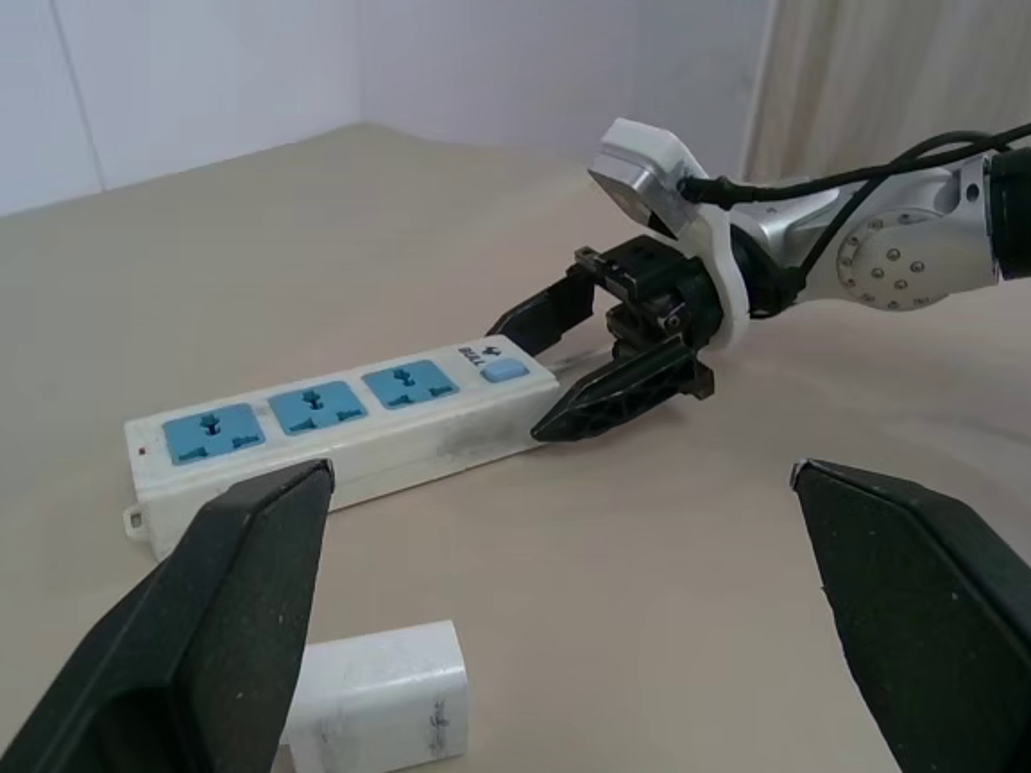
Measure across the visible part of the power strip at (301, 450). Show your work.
True span ~ 17.1 cm
Endpoints: (136, 492), (558, 387)
Span in pixels = sqrt((558 - 136)**2 + (492 - 387)**2) = 435 px
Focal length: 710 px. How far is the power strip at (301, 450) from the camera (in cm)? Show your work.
Distance from the camera = focal length * true span / span in pixels = 710 * 17.1 / 435 = 27.9 cm
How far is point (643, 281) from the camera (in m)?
0.31
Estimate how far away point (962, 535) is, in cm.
7.2
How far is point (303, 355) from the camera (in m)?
0.38
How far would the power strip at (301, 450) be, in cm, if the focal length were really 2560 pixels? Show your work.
Distance from the camera = focal length * true span / span in pixels = 2560 * 17.1 / 435 = 100.6 cm
